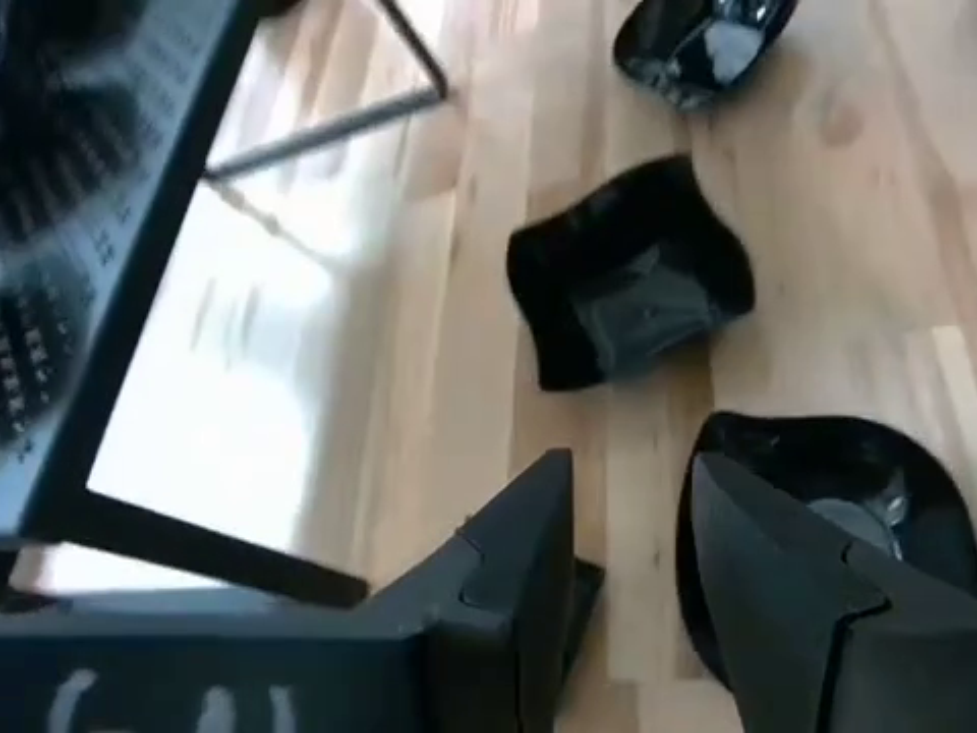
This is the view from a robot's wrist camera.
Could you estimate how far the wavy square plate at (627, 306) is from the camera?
roughly 292 millimetres

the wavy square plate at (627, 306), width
roughly 87 millimetres

